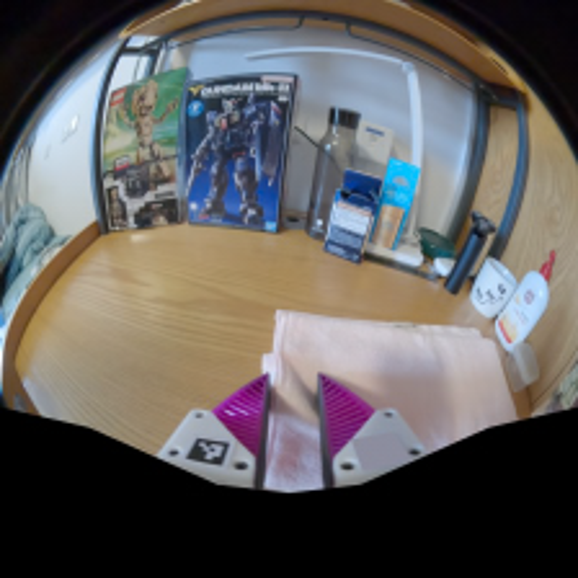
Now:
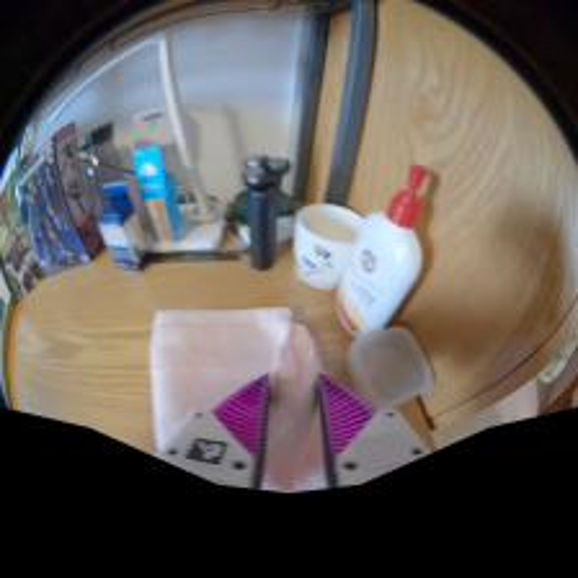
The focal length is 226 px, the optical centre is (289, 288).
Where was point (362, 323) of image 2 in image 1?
[516, 337]
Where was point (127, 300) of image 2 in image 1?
[353, 284]
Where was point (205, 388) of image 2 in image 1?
[474, 356]
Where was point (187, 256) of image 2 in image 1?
[395, 265]
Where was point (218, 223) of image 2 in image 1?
[417, 247]
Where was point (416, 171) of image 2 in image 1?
[553, 252]
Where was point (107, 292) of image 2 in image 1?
[320, 269]
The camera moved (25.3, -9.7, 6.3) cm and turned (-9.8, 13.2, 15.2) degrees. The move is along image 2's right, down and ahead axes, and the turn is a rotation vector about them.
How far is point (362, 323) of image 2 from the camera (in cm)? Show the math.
Same point in image 1: (516, 337)
Lens distortion: too large to triangulate
Depth by eye ≈ 24.1 cm
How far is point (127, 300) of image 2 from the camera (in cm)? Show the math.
Same point in image 1: (353, 284)
Lens distortion: too large to triangulate
Depth by eye ≈ 27.7 cm
